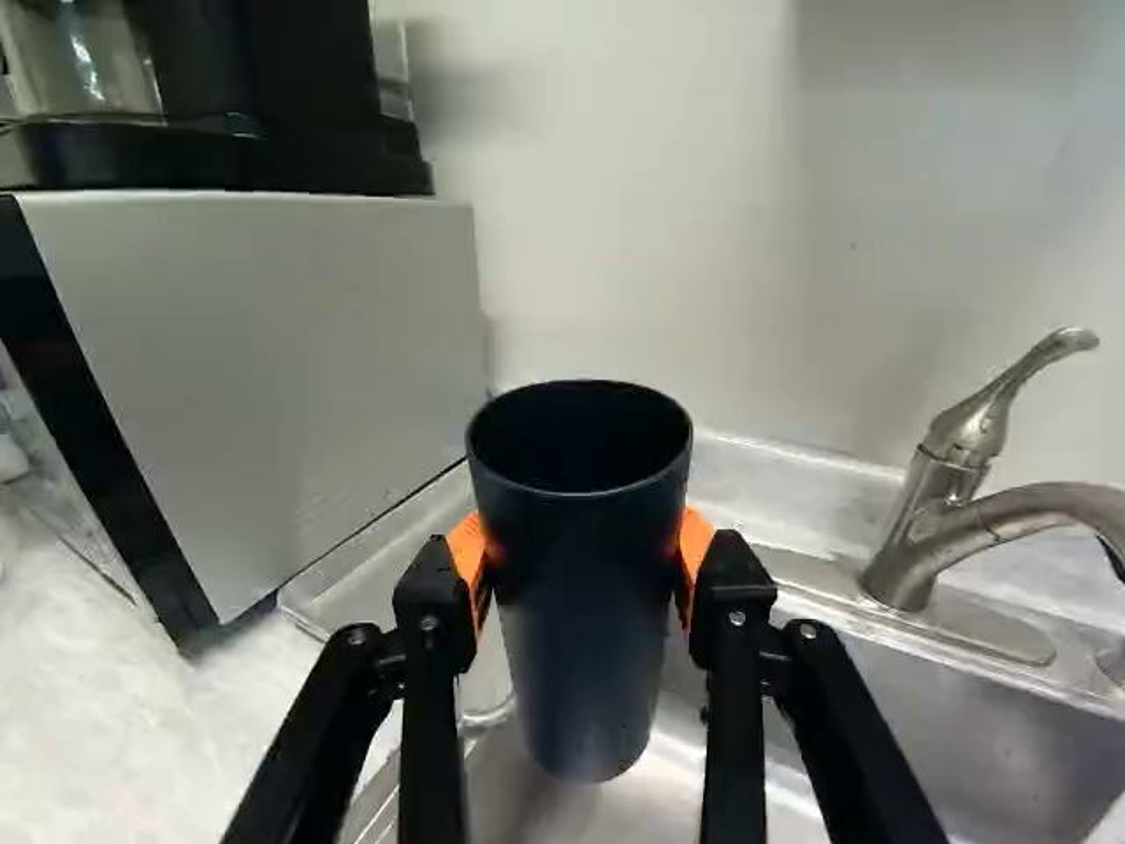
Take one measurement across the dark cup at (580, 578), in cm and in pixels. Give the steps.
Real span ≈ 15.3 cm
Edges: (580, 380), (580, 779)
Span in the image = 779 − 380 = 399 px
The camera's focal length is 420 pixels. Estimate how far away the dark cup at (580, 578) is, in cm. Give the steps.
Distance from the camera = focal length × real span / span in the image = 420 × 15.3 / 399 = 16.1 cm
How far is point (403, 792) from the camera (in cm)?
8.3
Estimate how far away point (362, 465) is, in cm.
39.9
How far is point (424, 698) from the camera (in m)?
0.102
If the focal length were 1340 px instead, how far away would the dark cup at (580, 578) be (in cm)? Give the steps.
Distance from the camera = focal length × real span / span in the image = 1340 × 15.3 / 399 = 51.4 cm
